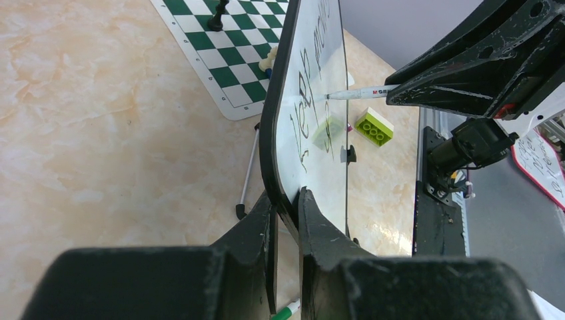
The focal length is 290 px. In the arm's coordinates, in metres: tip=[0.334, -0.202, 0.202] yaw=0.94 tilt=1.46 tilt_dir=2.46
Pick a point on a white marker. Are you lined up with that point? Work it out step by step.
White marker: pixel (377, 91)
Going straight down, the gripper lands at: (287, 197)
Offset right in the picture: about 0.091 m
Offset up in the picture: about 0.123 m
Picture right, in the arm's axes = (cos(yaw), sin(yaw)) = (cos(0.94), sin(0.94)) = (0.590, 0.808)
Picture up, in the arm's axes = (-sin(yaw), cos(yaw)) = (-0.808, 0.590)
Move = offset right * picture right + offset up * picture up = 0.091 * (0.590, 0.808) + 0.123 * (-0.808, 0.590) = (-0.046, 0.146) m
Target = tip + move = (0.334, -0.202) + (-0.046, 0.146) = (0.288, -0.056) m
Distance to move = sqrt((-0.046)^2 + 0.146^2) = 0.153 m
Lined up (within 0.02 m)? 0.153 >= 0.02, so no
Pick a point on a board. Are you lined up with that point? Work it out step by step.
Board: pixel (224, 53)
Going straight down, the gripper lands at: (287, 197)
Offset right in the picture: about -0.023 m
Offset up in the picture: about 0.330 m
Picture right, in the arm's axes = (cos(yaw), sin(yaw)) = (cos(0.94), sin(0.94)) = (0.590, 0.808)
Picture up, in the arm's axes = (-sin(yaw), cos(yaw)) = (-0.808, 0.590)
Move = offset right * picture right + offset up * picture up = -0.023 * (0.590, 0.808) + 0.330 * (-0.808, 0.590) = (-0.280, 0.176) m
Target = tip + move = (0.334, -0.202) + (-0.280, 0.176) = (0.054, -0.026) m
Distance to move = sqrt((-0.280)^2 + 0.176^2) = 0.331 m
Lined up (within 0.02 m)? 0.331 >= 0.02, so no
